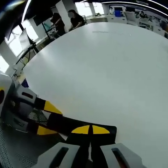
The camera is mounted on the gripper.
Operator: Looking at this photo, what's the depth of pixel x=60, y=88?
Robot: 213 mm
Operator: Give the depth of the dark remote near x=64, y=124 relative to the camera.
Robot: 137 mm
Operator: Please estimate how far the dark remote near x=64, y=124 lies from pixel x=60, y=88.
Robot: 109 mm
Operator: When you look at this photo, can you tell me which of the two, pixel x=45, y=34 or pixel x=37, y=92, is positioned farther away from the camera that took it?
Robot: Pixel x=45, y=34
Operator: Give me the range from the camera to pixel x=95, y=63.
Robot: 231 mm
